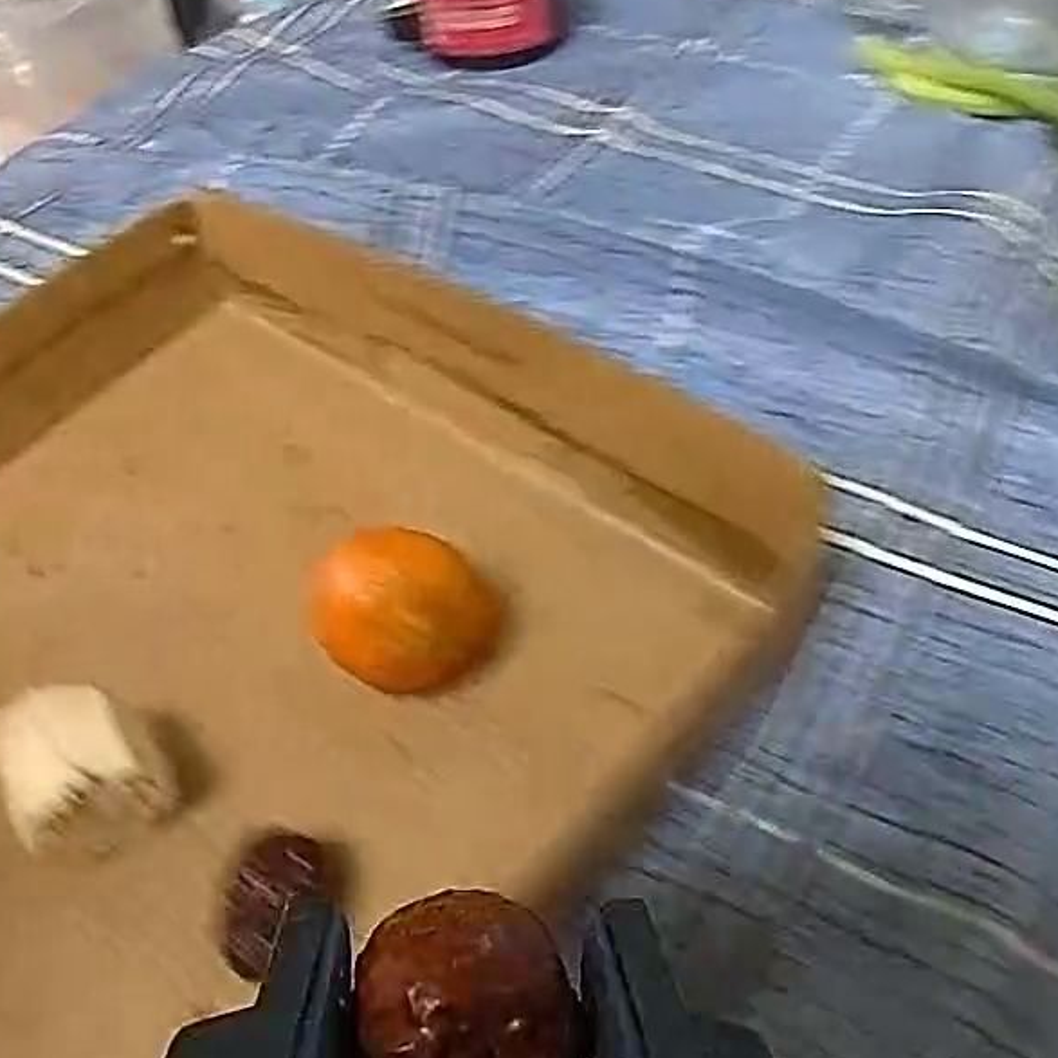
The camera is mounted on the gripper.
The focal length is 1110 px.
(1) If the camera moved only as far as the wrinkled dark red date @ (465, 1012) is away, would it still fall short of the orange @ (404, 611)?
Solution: yes
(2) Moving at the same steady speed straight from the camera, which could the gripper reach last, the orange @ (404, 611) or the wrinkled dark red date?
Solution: the orange
